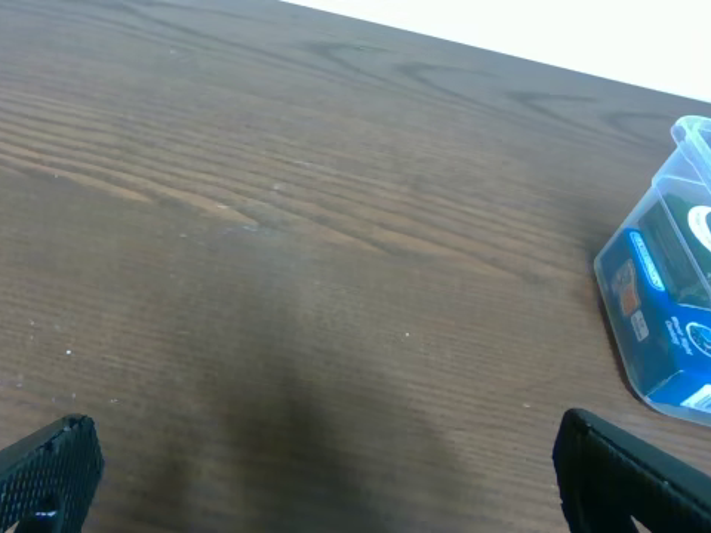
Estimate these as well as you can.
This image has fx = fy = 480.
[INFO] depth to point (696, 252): 25.0 cm
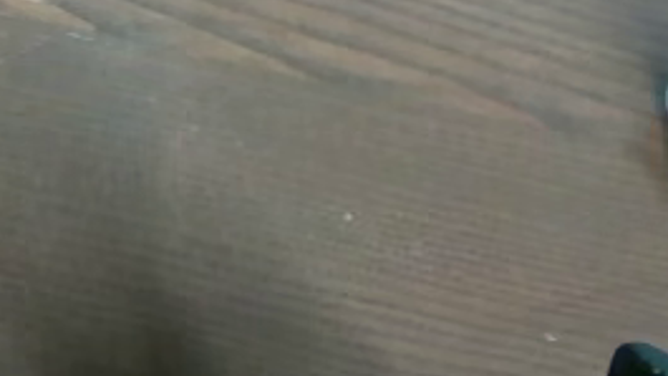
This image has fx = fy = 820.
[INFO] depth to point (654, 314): 26.6 cm
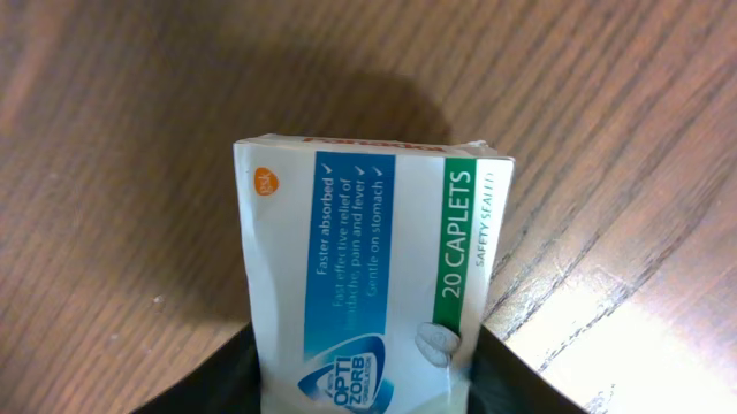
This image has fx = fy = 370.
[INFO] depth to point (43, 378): 12.2 cm
